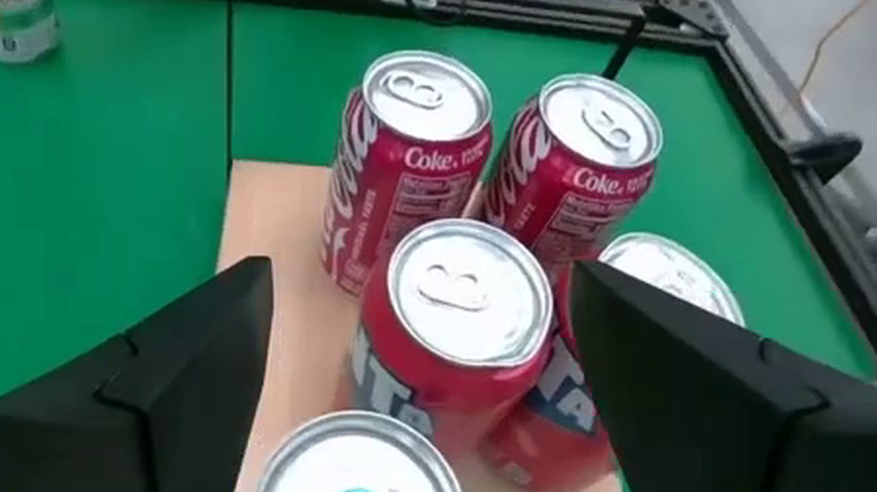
For alignment with the red Fanta can near (459, 334), how should the TCP move sideways and vertically in the tool frame, in centimeters? Count right and up as positive.
[+1.8, -5.7]
remaining fingertip advance to the red Fanta can near (459, 334), in centimeters?
6.8
